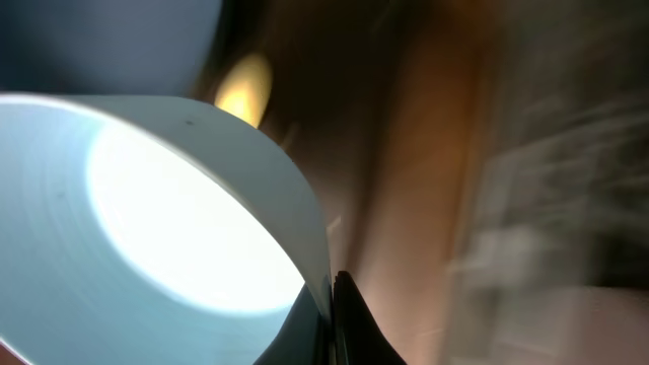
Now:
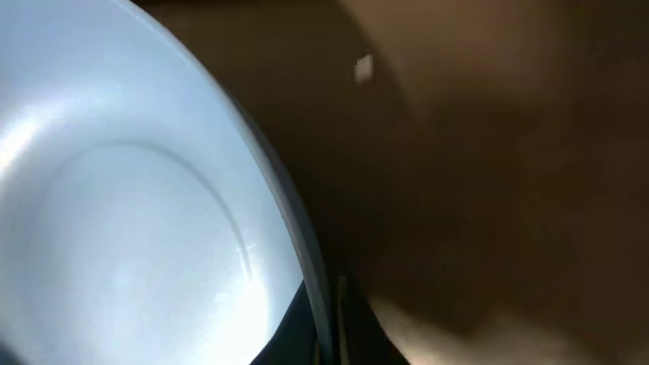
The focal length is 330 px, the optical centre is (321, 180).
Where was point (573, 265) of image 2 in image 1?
[325, 44]
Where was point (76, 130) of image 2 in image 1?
out of view
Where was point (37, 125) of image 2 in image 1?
out of view
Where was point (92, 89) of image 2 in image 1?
out of view
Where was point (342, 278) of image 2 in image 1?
on the gripper
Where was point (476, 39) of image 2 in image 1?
out of view
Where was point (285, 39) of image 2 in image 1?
out of view
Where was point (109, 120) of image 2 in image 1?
out of view
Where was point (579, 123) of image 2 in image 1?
out of view
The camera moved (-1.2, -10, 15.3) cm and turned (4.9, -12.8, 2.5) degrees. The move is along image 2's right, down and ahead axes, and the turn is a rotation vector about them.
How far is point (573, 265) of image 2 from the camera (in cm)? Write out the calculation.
Same point in image 1: (325, 44)
Lens distortion: small
Without the rotation = (325, 44) rotated by (-4.9, 12.8, -2.5) degrees = (394, 71)
Disparity in y = 71 - 265 = -194 px
Pixels from centre = 71 - 180 = -109 px
Depth = (focal length * move down - pixels from centre * move ahead) / disparity = (330 * (-10) - (-109) * 15.3) / (-194) = (-3300 - (-1667.7)) / (-194) = -1632.3 / (-194) = 8.4 cm
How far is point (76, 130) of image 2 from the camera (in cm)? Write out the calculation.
Same point in image 1: out of view, so can't triangulate
Estimated depth ≈ 12.9 cm
